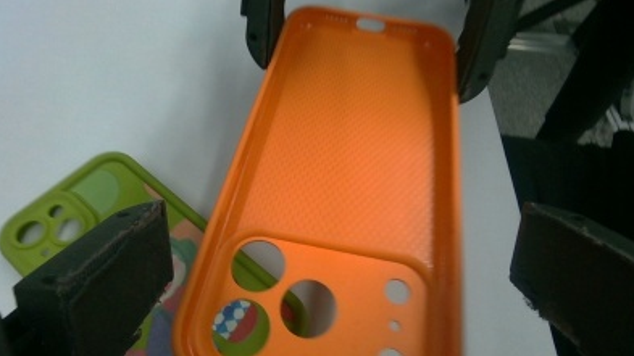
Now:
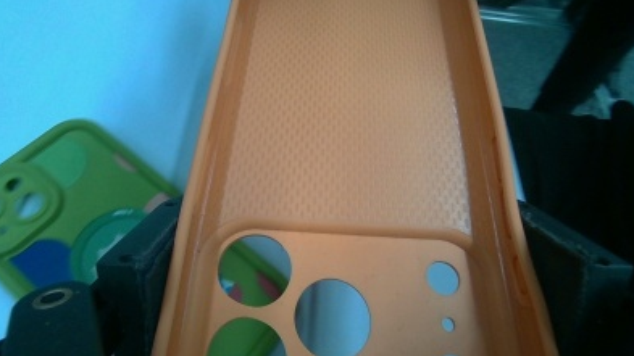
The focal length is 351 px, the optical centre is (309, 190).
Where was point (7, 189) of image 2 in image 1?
[49, 215]
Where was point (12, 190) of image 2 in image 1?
[53, 216]
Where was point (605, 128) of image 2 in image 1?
[607, 156]
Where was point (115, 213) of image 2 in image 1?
hidden
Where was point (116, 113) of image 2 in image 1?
[146, 146]
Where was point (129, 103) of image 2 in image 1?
[157, 137]
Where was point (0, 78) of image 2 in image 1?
[45, 114]
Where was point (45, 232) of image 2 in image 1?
hidden
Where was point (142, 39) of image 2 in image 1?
[170, 78]
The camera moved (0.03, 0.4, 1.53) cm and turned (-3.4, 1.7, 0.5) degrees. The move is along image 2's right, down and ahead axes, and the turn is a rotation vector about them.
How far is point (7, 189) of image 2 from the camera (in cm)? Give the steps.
Same point in image 1: (49, 215)
Lens distortion: small
Corrected for the turn = (49, 215) rotated by (3.4, -1.7, -0.5) degrees = (33, 197)
Shift in x = 33 - 7 = 26 px
Pixels from centre = 33 - 309 = -276 px
Depth = (focal length * move right - pixels from centre * move ahead) / shift = (351 * 0.03 - (-276) * 1.53) / 26 = (10.53 - (-422.28)) / 26 = 432.81 / 26 = 16.6 cm
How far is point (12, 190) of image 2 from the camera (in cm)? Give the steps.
Same point in image 1: (53, 216)
Lens distortion: small
Corrected for the turn = (53, 216) rotated by (3.4, -1.7, -0.5) degrees = (38, 198)
Shift in x = 38 - 12 = 26 px
Pixels from centre = 38 - 309 = -271 px
Depth = (focal length * move right - pixels from centre * move ahead) / shift = (351 * 0.03 - (-271) * 1.53) / 26 = (10.53 - (-414.63)) / 26 = 425.16 / 26 = 16.4 cm
